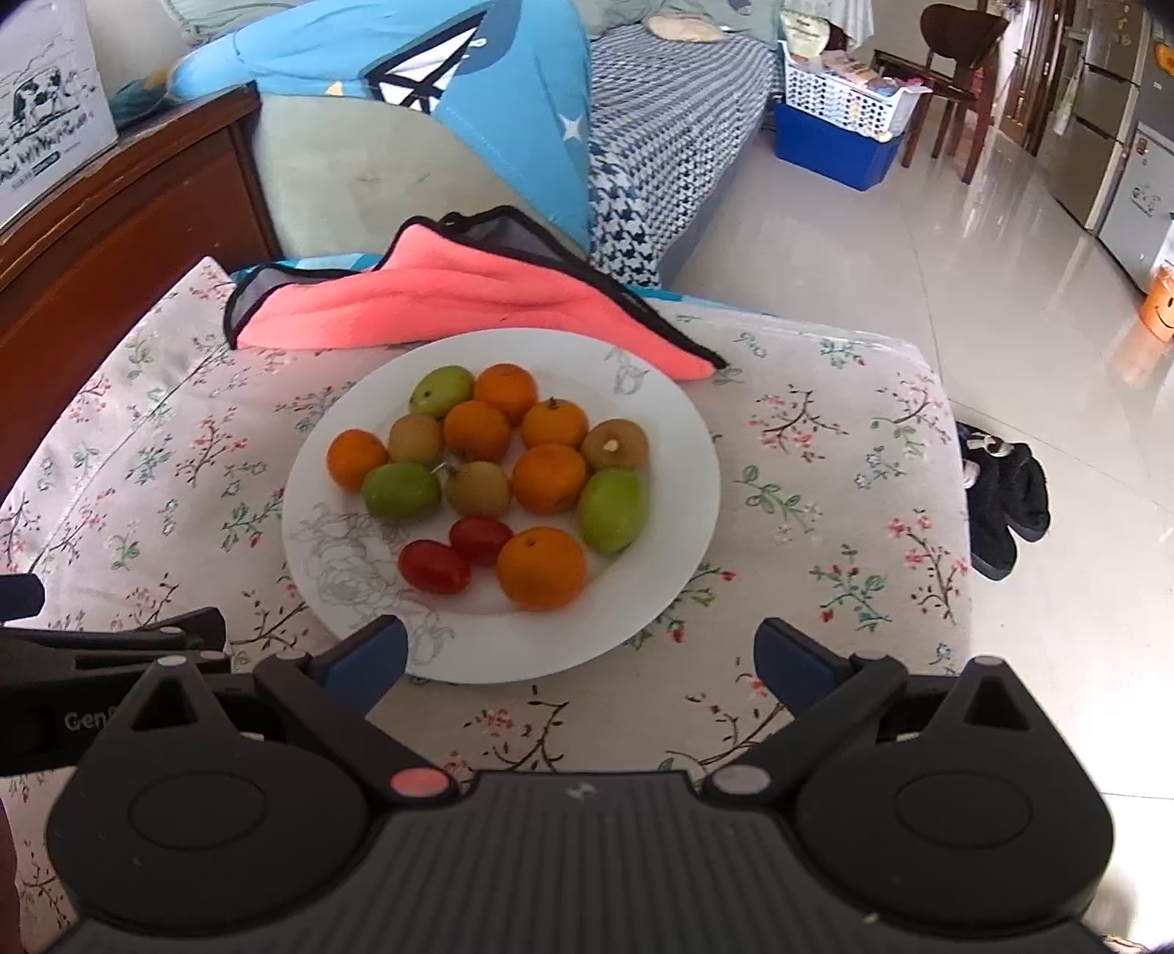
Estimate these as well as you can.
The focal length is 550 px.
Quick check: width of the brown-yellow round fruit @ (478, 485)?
28 mm.
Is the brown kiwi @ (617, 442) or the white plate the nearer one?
The white plate.
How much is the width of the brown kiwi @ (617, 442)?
29 mm.
